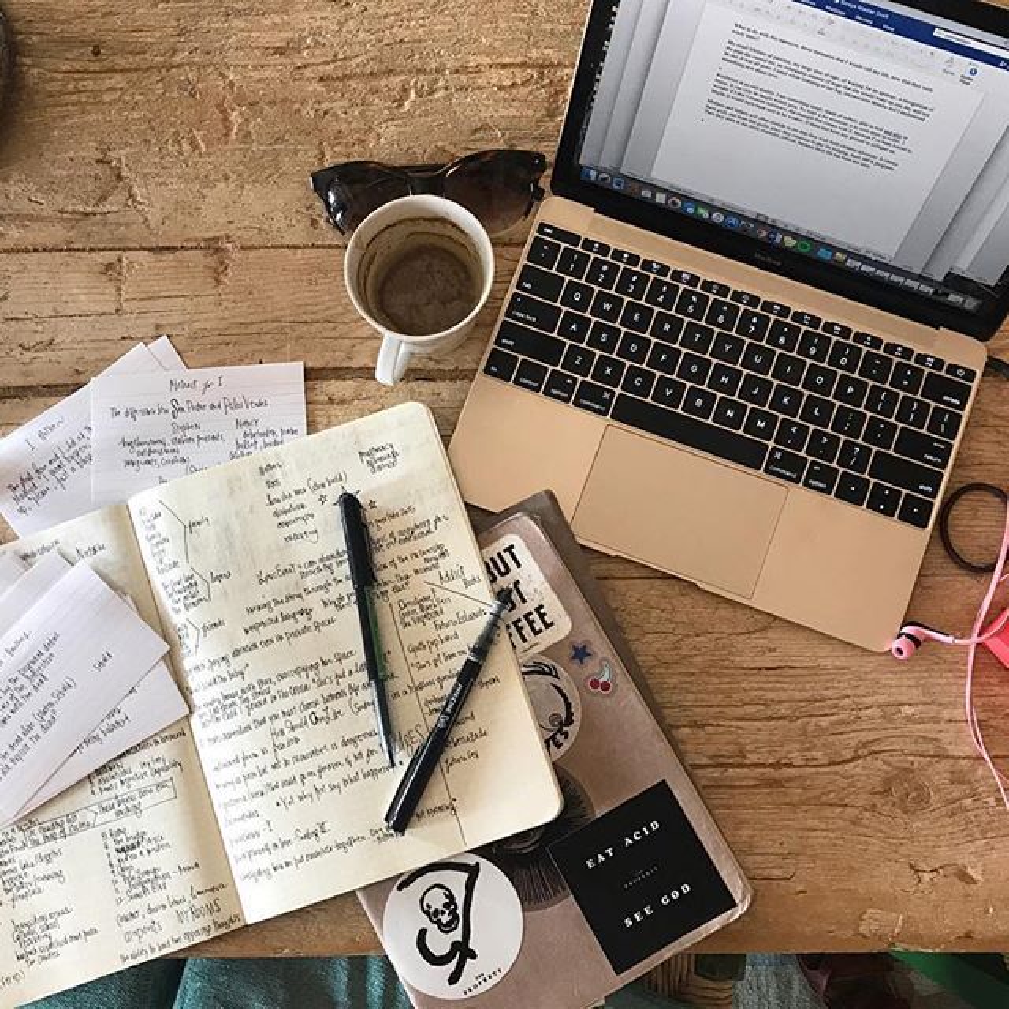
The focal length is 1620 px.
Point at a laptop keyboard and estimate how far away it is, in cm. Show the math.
Location: (730, 376)
Opposite edges: (513, 300), (953, 446)
Apparent size = √((953 - 513)² + (446 - 300)²) = 464 px
Real size ≈ 26.8 cm
Distance from the camera = focal length × real size / apparent size = 1620 × 26.8 / 464 = 93.6 cm
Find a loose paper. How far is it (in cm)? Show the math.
Location: (189, 423)
Opposite edges: (95, 448), (303, 391)
Apparent size = √((303 - 95)² + (448 - 391)²) = 216 px
Real size ≈ 12.6 cm
Distance from the camera = focal length × real size / apparent size = 1620 × 12.6 / 216 = 94.5 cm
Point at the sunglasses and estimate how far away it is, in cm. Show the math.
Location: (454, 180)
Opposite edges: (316, 191), (538, 183)
Apparent size = √((538 - 316)² + (191 - 183)²) = 222 px
Real size ≈ 13.1 cm
Distance from the camera = focal length × real size / apparent size = 1620 × 13.1 / 222 = 95.6 cm
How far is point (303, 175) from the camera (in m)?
0.978
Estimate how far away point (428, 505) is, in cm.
91.7
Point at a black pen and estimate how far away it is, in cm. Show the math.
Location: (366, 610)
Opposite edges: (347, 494), (391, 765)
Apparent size = √((391 - 347)² + (765 - 494)²) = 275 px
Real size ≈ 15.3 cm
Distance from the camera = focal length × real size / apparent size = 1620 × 15.3 / 275 = 90.1 cm
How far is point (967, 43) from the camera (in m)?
0.817
